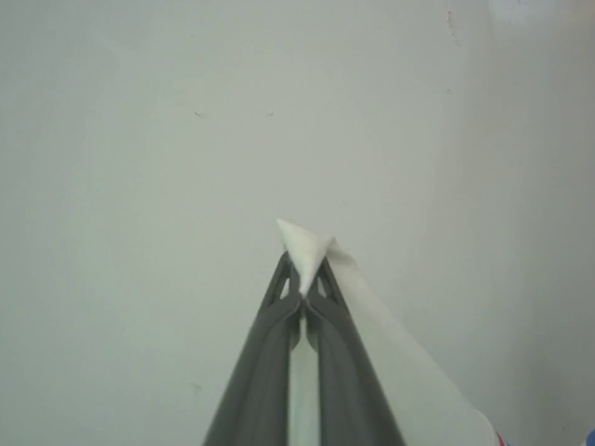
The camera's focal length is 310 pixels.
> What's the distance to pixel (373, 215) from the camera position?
0.388 metres.
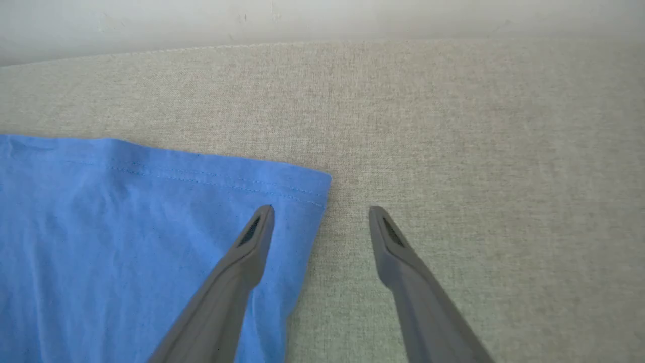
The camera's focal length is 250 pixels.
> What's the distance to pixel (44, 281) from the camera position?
0.130 metres.
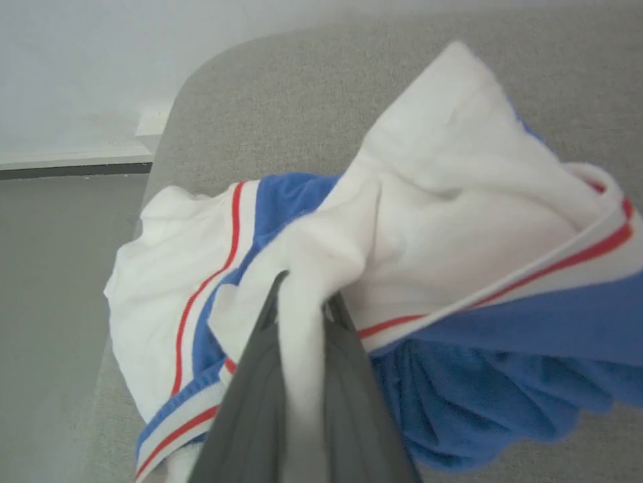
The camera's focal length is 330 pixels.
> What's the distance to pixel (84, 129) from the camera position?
0.636 metres.
